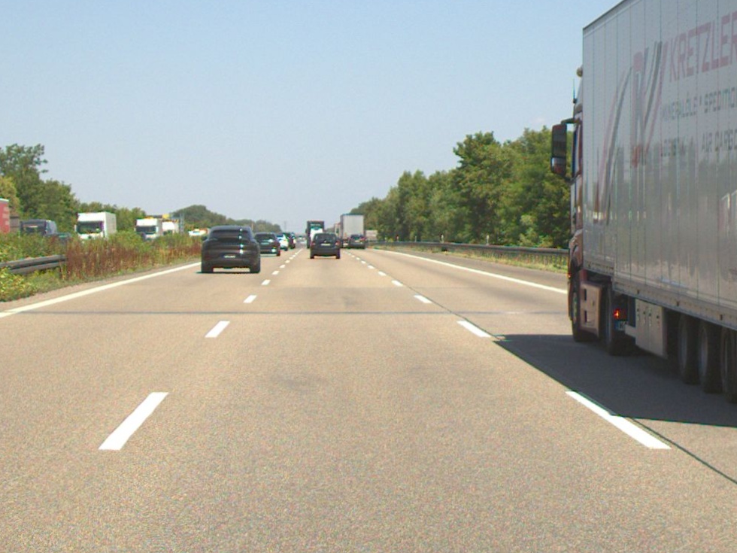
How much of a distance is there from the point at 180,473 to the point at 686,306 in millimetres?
10540

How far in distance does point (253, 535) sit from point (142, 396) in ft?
32.7

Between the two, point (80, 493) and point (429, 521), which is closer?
point (429, 521)

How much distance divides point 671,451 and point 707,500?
3.20 meters

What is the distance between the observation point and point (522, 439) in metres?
18.8

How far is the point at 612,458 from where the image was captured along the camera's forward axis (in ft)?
56.3

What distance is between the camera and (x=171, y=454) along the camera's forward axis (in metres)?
17.3

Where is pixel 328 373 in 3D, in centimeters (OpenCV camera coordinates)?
(-41, 99, 2648)

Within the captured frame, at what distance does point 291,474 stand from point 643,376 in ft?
34.7

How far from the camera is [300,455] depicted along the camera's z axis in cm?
1736

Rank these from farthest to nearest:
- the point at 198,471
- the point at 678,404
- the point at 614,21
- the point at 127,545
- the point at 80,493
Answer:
the point at 614,21
the point at 678,404
the point at 198,471
the point at 80,493
the point at 127,545

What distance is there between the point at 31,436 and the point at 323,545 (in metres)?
6.66

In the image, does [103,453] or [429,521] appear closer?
[429,521]

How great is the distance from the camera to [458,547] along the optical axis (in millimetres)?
12505

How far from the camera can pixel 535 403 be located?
72.1 feet

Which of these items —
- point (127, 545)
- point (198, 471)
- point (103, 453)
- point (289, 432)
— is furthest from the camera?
point (289, 432)

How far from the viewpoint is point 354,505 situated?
14.3 metres

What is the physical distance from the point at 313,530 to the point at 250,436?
5.89 meters

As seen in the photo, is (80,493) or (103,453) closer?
(80,493)

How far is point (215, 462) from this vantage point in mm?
16839

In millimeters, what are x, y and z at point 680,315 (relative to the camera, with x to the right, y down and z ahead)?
(3141, 391, 25970)

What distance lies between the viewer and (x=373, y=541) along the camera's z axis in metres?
12.7

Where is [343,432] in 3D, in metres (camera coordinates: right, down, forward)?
(-0.19, 1.15, 19.11)
